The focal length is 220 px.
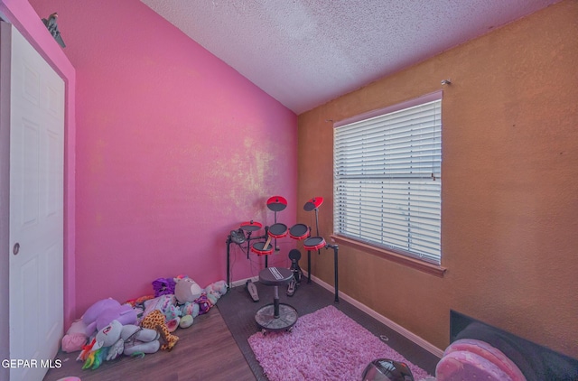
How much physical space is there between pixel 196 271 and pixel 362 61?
287cm

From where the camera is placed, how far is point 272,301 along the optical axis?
100 inches

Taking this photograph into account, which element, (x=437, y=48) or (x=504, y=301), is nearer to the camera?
(x=504, y=301)

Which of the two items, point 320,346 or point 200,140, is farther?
point 200,140

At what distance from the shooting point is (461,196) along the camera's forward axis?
5.28ft

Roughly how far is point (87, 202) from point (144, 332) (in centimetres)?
131

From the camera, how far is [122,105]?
2232 millimetres

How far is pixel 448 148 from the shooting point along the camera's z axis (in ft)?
5.52

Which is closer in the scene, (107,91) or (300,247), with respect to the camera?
(107,91)

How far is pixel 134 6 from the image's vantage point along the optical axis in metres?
2.28

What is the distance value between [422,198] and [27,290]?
9.20 ft

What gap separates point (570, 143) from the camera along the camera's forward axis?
3.88ft

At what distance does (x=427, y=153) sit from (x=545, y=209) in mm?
775

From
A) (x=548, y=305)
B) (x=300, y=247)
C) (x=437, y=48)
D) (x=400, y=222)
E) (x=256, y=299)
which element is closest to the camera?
(x=548, y=305)

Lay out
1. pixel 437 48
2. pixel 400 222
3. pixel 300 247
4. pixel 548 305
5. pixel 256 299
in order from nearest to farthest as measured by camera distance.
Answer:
pixel 548 305, pixel 437 48, pixel 400 222, pixel 256 299, pixel 300 247

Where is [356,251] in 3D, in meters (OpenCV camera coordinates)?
(0.74, 0.67, 2.44)

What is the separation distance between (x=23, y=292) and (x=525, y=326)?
2.95 meters

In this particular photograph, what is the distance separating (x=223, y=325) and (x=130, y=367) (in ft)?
2.40

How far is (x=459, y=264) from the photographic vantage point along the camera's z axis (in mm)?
1615

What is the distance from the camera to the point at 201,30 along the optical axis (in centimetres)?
237

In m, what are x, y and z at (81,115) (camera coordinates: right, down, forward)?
(-1.93, -0.70, 2.06)

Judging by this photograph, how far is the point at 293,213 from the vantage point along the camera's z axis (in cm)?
345

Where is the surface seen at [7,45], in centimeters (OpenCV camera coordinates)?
(-147, -76, 115)
